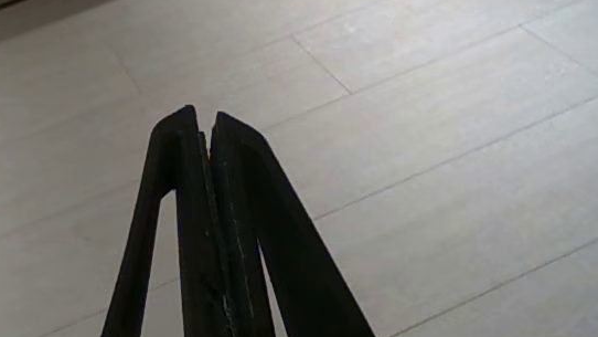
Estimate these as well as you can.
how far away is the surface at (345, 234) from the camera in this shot 951 mm
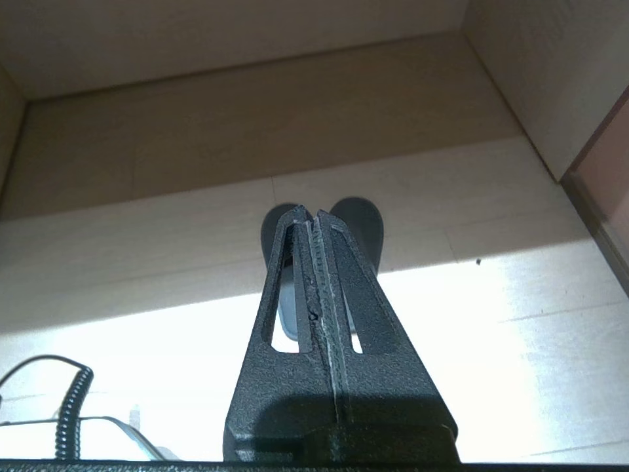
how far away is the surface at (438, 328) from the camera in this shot 725 mm
